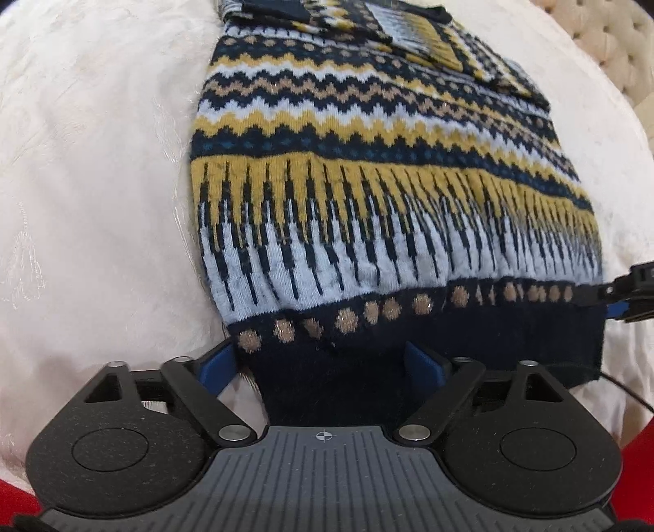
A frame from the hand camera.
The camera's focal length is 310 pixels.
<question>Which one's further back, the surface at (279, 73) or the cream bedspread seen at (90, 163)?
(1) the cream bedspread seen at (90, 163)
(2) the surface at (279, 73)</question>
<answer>2</answer>
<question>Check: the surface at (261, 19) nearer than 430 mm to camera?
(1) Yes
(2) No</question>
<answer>1</answer>
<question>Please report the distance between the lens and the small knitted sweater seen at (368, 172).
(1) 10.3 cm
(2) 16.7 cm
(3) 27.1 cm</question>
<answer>2</answer>
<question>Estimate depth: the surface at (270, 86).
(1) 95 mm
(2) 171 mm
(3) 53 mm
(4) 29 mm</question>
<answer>2</answer>
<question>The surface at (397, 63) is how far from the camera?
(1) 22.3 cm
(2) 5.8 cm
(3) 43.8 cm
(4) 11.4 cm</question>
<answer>1</answer>
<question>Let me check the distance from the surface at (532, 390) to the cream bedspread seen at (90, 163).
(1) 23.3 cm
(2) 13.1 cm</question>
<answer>1</answer>
